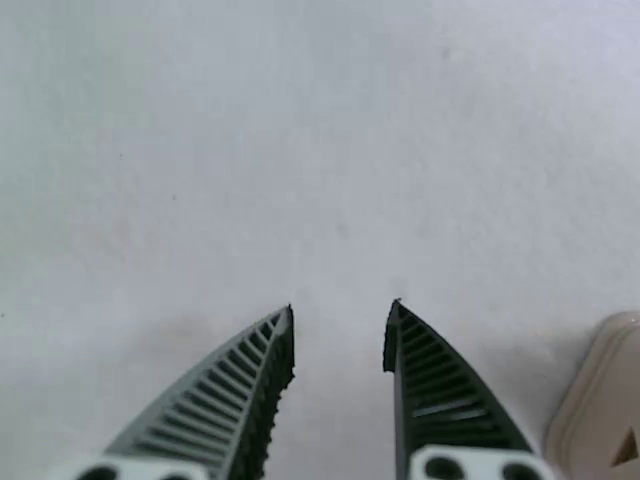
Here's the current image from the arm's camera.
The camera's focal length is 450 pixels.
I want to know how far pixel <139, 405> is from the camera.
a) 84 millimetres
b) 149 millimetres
b
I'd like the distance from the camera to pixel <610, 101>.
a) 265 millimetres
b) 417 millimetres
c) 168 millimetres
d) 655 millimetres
c
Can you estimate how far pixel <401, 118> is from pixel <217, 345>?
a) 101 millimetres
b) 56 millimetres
a
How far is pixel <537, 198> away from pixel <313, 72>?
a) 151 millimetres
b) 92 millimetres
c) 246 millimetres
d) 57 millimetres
b
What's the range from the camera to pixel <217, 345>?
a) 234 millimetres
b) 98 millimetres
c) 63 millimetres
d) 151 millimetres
d
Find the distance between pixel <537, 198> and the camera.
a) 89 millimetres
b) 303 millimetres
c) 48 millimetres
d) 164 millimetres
d
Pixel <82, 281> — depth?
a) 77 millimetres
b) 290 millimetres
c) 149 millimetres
c
